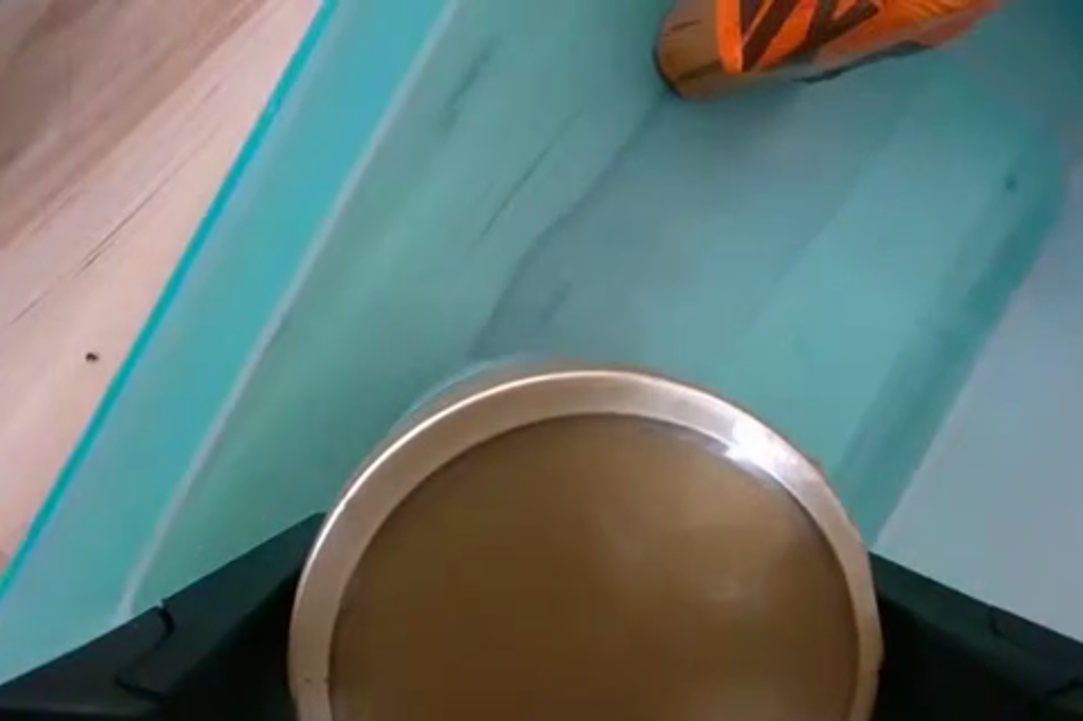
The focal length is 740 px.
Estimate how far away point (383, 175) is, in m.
0.173
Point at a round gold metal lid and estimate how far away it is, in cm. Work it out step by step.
Location: (586, 640)
Endpoints: (301, 593), (868, 589)
Apparent size = sqrt((868 - 301)^2 + (593 - 589)^2) = 567 px
Actual size: about 5.9 cm
Depth = focal length * actual size / apparent size = 740 * 5.9 / 567 = 7.7 cm
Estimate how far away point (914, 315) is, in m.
0.195
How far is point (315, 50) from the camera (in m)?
0.169
